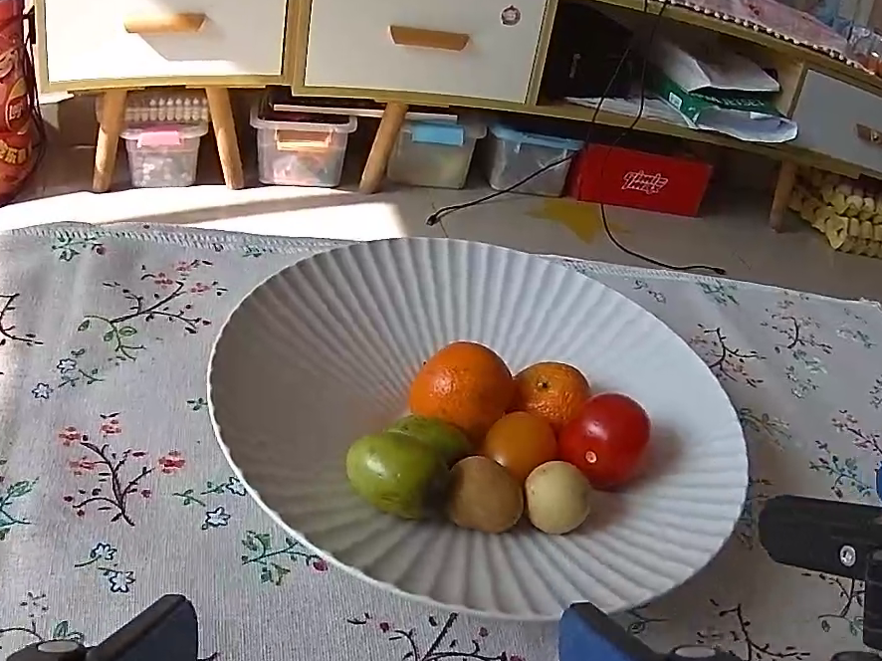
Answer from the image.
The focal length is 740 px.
> In the image, going from the small orange-coloured fruit at pixel (519, 443) to the white ribbed plate at pixel (303, 317), is the direction up or down?
Up
> camera fixed. does the red tomato at pixel (603, 438) move left or right to get centred horizontally?
Left
> Is the 0.05 m finger gap wide enough to fit the brown fruit at pixel (484, 496)? Answer yes or no.
Yes
> Locate the small orange-coloured fruit at pixel (519, 443) first; is the white ribbed plate at pixel (303, 317) on its left or right side in the image?
Left
> Up or down in the image: which way must the brown fruit at pixel (484, 496) move to reach the white ribbed plate at pixel (303, 317)?
Up
> Toward the pale yellowish fruit at pixel (556, 498), how far does the small orange-coloured fruit at pixel (519, 443) need to go in each camera direction: left/right, up/down, forward/back?
Right: 0.009 m / down: 0.018 m / back: 0.024 m
